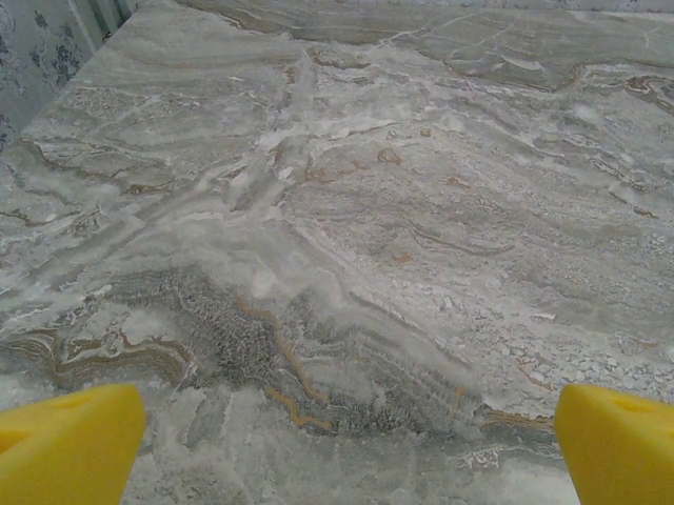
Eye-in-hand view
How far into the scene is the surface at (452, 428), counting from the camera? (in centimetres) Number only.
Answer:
14.8
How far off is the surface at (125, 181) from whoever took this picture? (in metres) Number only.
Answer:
0.232
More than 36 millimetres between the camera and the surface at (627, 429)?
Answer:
Yes
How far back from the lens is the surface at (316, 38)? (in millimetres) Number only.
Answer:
338
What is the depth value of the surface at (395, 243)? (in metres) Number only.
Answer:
0.202
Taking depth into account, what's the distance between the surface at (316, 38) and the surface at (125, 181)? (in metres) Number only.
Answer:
0.200
